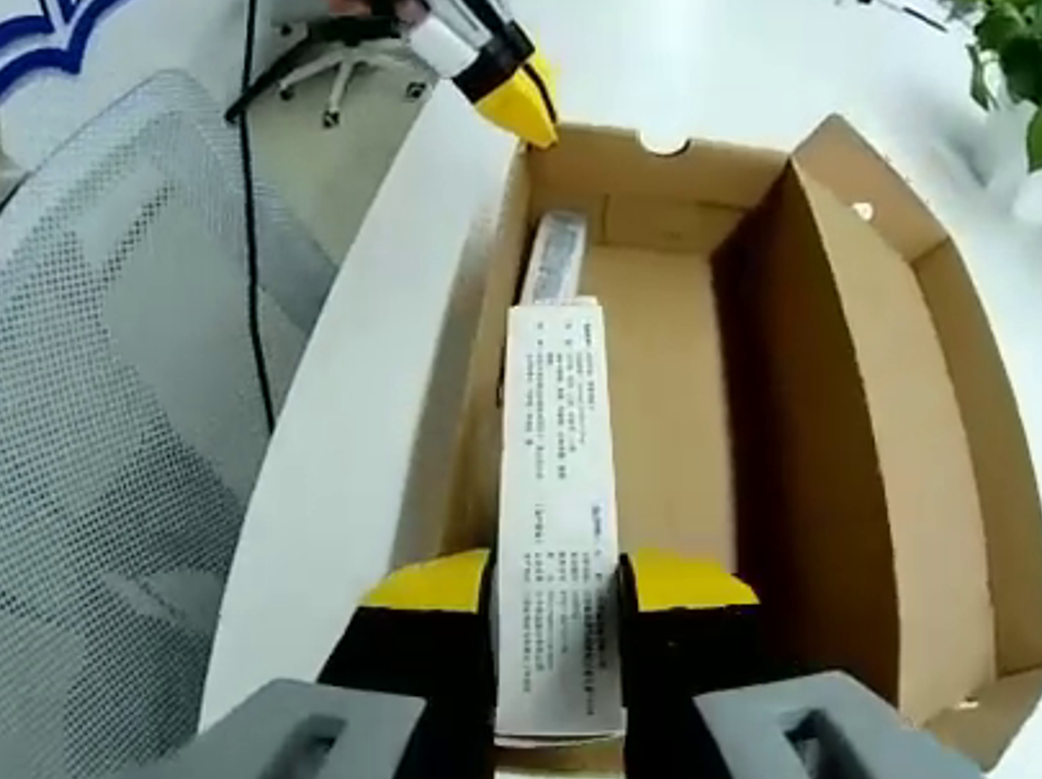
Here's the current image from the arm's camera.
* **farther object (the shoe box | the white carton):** the shoe box
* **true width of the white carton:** 2.6 centimeters
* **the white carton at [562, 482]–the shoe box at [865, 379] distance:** 14.5 centimeters
